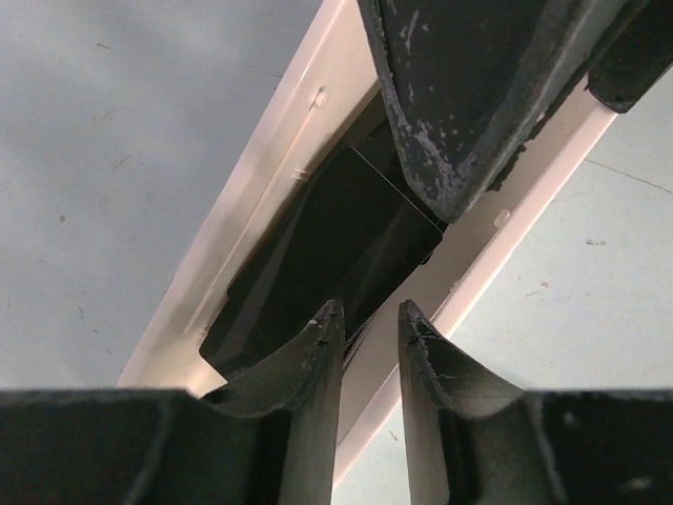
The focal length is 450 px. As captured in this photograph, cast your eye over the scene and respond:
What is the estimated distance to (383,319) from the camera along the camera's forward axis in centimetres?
18.1

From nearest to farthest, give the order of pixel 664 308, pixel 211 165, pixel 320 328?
pixel 320 328, pixel 664 308, pixel 211 165

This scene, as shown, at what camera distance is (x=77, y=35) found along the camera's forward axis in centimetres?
27.4

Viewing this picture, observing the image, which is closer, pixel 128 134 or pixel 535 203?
pixel 535 203

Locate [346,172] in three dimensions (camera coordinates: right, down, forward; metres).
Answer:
(0.004, -0.032, 0.179)

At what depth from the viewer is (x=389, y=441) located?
216 millimetres

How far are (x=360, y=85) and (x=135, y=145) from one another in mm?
145

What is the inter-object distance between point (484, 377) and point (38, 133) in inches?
12.15

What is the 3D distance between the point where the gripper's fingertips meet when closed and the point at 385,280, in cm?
2.9

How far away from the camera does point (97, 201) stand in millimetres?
275

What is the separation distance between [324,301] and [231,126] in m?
0.11

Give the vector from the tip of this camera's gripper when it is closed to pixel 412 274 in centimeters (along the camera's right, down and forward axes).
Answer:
(1.9, -1.1, 2.6)

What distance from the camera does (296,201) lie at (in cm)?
18.9

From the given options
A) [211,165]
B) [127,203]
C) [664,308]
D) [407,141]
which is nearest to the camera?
[407,141]

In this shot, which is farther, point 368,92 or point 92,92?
point 92,92

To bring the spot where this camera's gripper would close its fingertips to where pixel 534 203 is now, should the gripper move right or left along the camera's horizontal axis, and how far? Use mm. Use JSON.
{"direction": "right", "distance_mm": 47}

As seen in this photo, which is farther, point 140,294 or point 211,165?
point 140,294

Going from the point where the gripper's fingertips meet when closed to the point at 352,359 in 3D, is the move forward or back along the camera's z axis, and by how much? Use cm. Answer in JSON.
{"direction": "forward", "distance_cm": 3.9}

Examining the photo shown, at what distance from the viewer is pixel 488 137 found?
0.201 feet

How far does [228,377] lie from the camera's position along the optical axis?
0.667 feet

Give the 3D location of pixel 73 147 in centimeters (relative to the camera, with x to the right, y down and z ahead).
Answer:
(-15.5, -6.2, 28.0)

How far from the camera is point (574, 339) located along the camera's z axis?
183 mm

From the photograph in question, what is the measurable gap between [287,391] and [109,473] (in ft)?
0.15

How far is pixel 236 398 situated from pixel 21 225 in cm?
29.1

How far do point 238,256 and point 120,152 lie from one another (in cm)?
12.6

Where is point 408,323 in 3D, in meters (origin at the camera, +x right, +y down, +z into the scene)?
(0.020, 0.019, 0.120)

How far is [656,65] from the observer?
0.347ft
